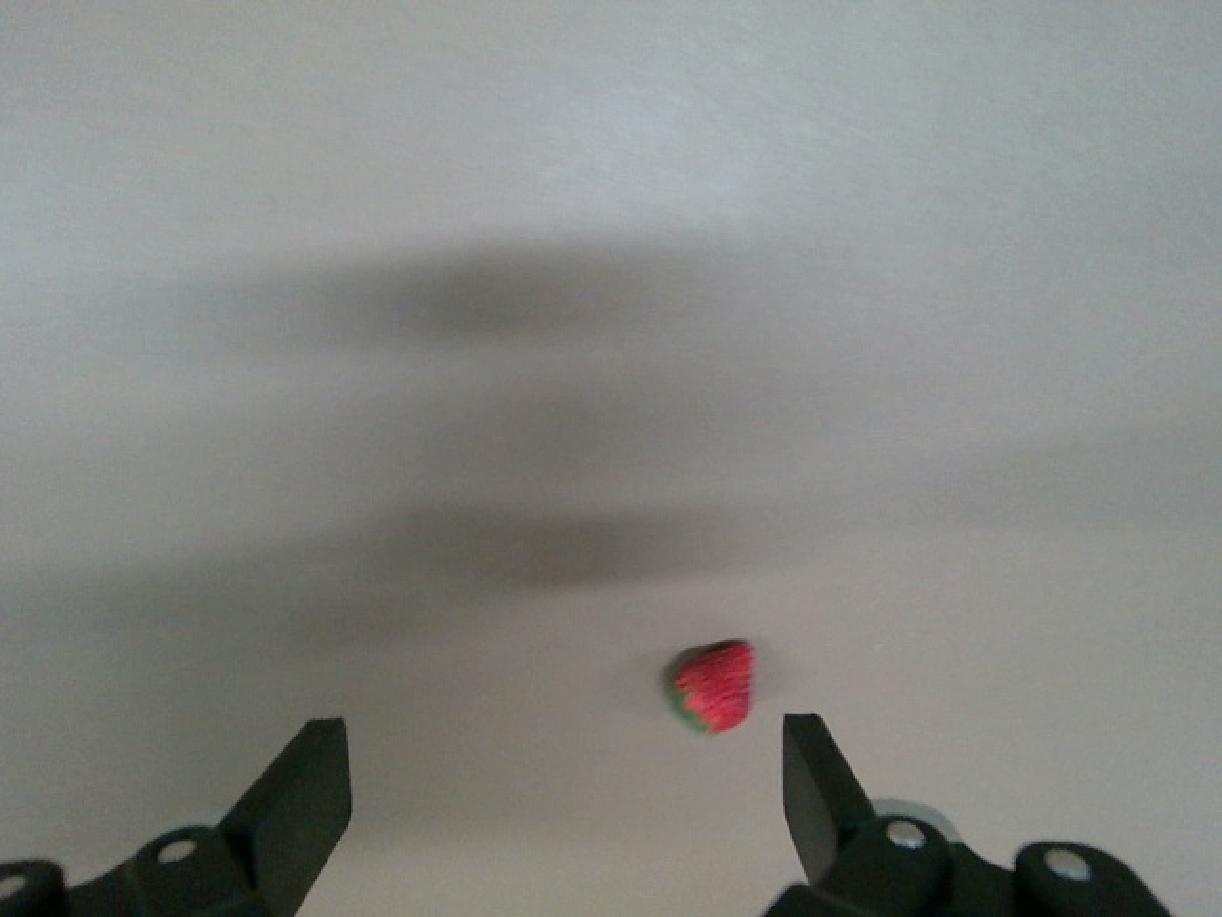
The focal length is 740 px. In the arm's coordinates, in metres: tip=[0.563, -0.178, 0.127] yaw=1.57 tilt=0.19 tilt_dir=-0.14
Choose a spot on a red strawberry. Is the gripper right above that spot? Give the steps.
Red strawberry: pixel (711, 686)
Spot straight below the gripper: (593, 511)
Error right in the image ≈ 0.047 m
Error up in the image ≈ -0.073 m
Image right, in the arm's axes = (cos(yaw), sin(yaw)) = (cos(1.57), sin(1.57)) = (0.001, 1.000)
Image up, in the arm's axes = (-sin(yaw), cos(yaw)) = (-1.000, 0.001)
Move = error right × image right + error up × image up = 0.047 × (0.001, 1.000) + (-0.073) × (-1.000, 0.001) = (0.073, 0.047) m
New position = tip + move = (0.563, -0.178) + (0.073, 0.047) = (0.636, -0.131) m
Length of the move = √(0.073² + 0.047²) = 0.087 m
Lined up (within 0.02 m)? 0.087 ≥ 0.02, so no
